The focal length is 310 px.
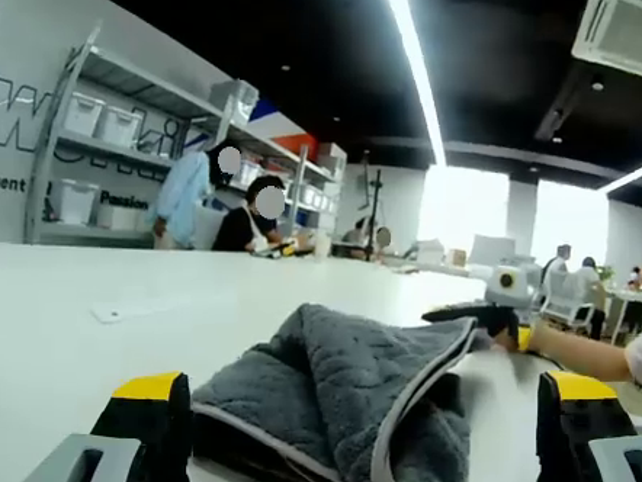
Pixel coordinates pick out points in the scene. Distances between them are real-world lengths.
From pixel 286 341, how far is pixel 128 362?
0.167m

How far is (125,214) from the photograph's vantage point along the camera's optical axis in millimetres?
1974

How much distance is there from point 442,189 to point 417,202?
1.925 feet

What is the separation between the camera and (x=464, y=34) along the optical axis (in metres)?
2.183

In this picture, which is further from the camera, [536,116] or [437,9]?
[536,116]

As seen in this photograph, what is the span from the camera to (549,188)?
4.906 meters

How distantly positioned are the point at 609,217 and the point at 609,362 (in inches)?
263.53

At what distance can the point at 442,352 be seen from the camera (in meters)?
0.199

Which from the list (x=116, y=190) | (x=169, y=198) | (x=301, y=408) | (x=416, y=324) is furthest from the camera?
(x=116, y=190)

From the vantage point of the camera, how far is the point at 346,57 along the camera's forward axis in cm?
301.6

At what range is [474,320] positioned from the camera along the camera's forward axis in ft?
0.950

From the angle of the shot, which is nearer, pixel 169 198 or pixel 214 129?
pixel 169 198

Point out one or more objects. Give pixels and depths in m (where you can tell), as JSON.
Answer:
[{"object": "plush grey towel", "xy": [356, 410], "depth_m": 0.144}, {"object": "smooth white table", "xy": [22, 330]}]

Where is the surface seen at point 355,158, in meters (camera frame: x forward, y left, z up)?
(6.443, -0.709, 1.765)

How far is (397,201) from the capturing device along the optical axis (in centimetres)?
627.7

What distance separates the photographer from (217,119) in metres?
2.738

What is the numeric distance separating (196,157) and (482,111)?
12.227 feet

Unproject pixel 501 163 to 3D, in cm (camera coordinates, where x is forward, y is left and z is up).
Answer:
(517.4, -351.1, 156.0)
